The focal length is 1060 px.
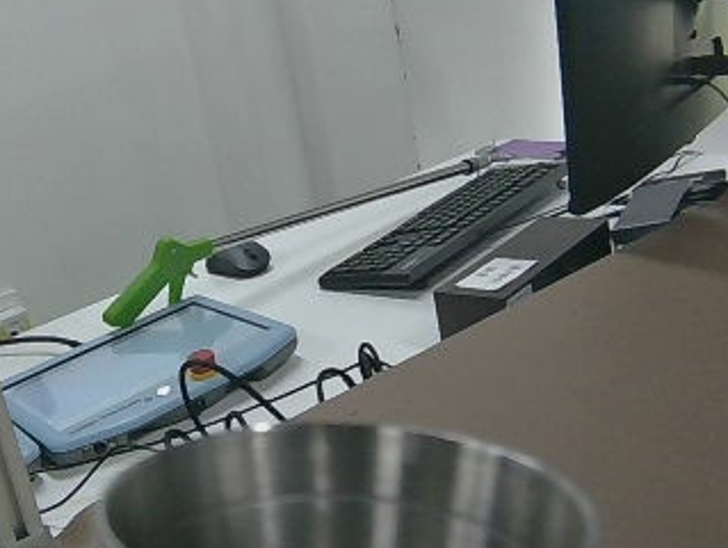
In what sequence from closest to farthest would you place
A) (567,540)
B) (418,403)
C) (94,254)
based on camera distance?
1. (567,540)
2. (418,403)
3. (94,254)

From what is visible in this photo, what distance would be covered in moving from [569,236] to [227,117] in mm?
1893

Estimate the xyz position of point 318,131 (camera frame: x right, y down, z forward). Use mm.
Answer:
(-117, -365, 2723)

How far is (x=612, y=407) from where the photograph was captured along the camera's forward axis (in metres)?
0.732

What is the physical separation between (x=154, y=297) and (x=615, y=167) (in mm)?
539

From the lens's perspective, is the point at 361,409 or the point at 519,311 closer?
the point at 361,409

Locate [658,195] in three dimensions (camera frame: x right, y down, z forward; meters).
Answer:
(0.339, -0.092, 1.287)

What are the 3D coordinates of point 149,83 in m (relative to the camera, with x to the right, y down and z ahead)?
(-0.585, -0.523, 2.859)

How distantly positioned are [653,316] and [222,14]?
2166mm

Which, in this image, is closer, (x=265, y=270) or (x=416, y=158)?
(x=265, y=270)

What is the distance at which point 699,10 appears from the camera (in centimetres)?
119.9

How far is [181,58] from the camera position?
9.548ft

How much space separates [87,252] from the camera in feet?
9.232

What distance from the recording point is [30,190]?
268.3cm

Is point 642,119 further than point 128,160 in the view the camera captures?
No

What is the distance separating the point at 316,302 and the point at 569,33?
1.571ft

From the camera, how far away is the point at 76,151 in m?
2.748

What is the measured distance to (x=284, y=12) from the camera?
2685 millimetres

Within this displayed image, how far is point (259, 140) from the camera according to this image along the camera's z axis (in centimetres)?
283.0

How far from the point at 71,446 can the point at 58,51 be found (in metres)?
1.932

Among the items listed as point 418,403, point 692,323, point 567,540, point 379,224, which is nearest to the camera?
point 567,540

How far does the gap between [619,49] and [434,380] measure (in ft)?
1.355

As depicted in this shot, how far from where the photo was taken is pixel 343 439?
0.956ft
